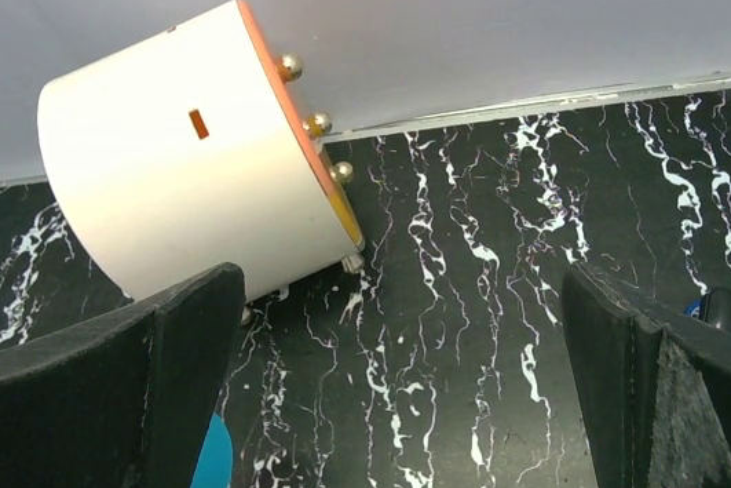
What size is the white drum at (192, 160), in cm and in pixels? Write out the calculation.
Actual size ~ 22.3 cm
Opposite edges: (142, 42), (252, 299)
Size in the image = sqrt((252 - 142)**2 + (299 - 42)**2) = 280 px
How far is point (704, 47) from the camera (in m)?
0.627
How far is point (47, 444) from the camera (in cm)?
6.9
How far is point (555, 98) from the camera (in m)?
0.655
